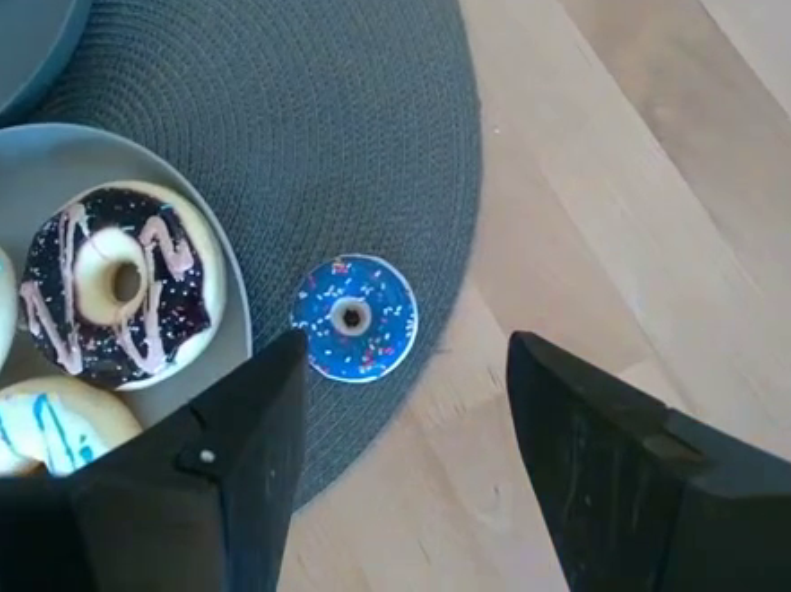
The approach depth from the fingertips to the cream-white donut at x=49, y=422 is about 0.085 m.
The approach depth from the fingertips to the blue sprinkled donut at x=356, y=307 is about 0.113 m.
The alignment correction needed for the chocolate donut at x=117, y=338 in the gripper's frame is 0.102 m left and 0.044 m down.
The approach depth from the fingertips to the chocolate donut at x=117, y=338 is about 0.098 m.
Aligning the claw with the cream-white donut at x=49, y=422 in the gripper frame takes 0.127 m left and 0.073 m down.
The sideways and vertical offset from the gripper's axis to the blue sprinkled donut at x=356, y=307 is 0.013 m left and 0.038 m down.
